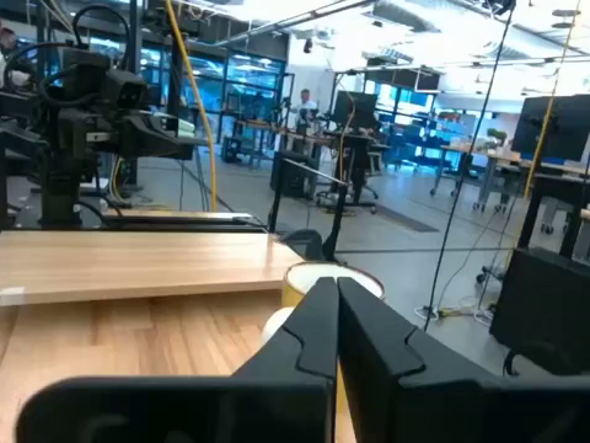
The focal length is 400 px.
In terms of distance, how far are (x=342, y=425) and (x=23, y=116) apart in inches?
28.90

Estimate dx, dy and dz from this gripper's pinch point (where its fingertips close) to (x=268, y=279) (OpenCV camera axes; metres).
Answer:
(-0.048, 0.059, 0.426)

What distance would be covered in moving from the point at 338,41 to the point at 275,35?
79.6cm

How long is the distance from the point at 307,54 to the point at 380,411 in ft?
17.861

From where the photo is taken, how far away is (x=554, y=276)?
2.143m

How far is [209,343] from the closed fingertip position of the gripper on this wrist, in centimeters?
36.3

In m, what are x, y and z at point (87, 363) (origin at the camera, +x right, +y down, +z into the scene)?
(-0.195, 0.134, 0.376)

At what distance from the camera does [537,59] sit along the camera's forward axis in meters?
4.540

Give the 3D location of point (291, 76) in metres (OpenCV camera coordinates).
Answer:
(-0.036, -1.837, 5.089)

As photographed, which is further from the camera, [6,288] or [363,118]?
[363,118]

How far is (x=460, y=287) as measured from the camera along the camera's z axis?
3.043 metres

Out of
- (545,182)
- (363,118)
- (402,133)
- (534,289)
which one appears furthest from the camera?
(402,133)

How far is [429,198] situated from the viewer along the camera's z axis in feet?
16.591

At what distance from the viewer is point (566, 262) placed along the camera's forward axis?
2227 mm

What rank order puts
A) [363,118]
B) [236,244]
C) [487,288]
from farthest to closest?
[363,118] → [487,288] → [236,244]

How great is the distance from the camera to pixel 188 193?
3.296 meters

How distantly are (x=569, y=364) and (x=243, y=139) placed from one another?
4221 mm

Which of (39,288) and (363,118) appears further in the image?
(363,118)

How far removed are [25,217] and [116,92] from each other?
0.882ft

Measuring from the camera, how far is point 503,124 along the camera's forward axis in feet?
15.528

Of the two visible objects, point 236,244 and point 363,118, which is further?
point 363,118

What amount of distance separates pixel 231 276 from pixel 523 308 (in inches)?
89.89

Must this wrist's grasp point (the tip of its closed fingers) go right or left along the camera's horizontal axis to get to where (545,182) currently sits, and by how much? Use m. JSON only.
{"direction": "right", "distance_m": 1.685}

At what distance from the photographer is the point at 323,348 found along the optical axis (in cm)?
6.6

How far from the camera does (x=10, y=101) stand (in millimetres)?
707

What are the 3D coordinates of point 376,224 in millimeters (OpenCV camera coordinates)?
(898, 35, 4364)

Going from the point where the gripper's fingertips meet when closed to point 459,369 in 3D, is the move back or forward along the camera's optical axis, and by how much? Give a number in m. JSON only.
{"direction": "back", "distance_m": 0.050}
